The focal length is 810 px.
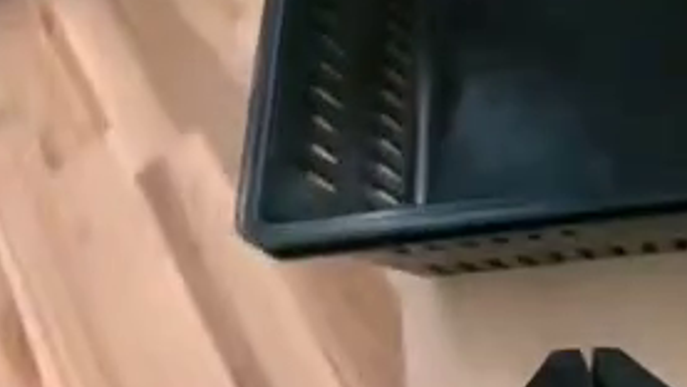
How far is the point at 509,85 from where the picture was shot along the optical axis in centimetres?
21.5

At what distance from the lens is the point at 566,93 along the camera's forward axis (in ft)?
0.678

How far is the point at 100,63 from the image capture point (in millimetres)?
529

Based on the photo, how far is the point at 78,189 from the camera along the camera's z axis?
1.610ft

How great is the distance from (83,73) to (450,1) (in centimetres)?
35.0

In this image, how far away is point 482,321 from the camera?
19.0 cm

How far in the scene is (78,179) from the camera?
0.494 metres

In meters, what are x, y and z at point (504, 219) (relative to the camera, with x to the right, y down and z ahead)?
(0.029, 0.005, 0.143)

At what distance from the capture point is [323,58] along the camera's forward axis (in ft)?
0.593

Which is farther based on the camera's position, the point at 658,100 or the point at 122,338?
the point at 122,338

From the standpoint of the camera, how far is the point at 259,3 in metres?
0.494

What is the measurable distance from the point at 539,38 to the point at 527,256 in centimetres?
7.3

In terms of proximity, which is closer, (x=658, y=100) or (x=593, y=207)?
(x=593, y=207)

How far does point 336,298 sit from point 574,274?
0.689 feet

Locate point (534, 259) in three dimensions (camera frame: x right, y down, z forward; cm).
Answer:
(4.3, 1.5, 17.8)

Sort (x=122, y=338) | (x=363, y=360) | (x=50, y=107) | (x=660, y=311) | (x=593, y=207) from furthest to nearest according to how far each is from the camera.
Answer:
(x=50, y=107) → (x=122, y=338) → (x=363, y=360) → (x=660, y=311) → (x=593, y=207)

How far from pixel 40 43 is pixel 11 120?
0.056m

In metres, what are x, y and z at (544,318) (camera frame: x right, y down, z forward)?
(0.047, 0.029, 0.183)

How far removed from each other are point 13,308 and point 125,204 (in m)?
0.080

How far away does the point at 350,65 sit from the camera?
191 millimetres

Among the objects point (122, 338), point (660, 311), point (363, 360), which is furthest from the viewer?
point (122, 338)

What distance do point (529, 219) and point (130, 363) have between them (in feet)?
1.051

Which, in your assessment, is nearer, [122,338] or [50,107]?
[122,338]
